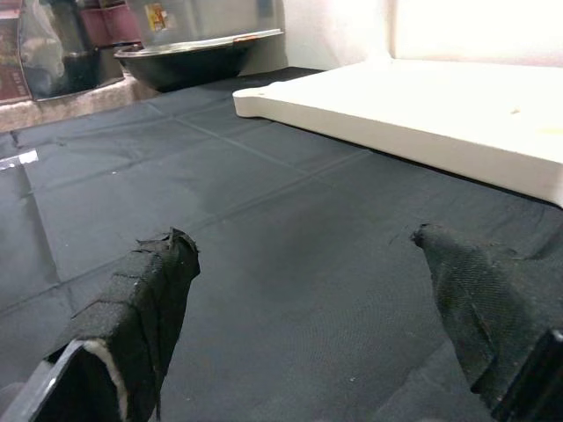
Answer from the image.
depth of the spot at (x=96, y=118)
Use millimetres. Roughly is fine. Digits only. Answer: 698
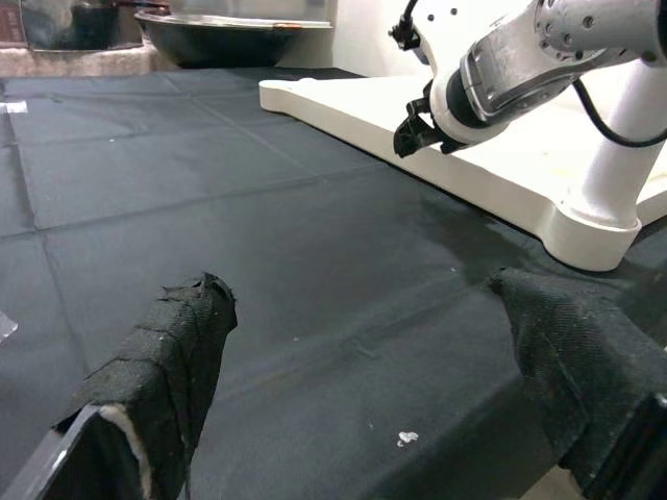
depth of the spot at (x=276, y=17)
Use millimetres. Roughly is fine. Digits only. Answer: 916
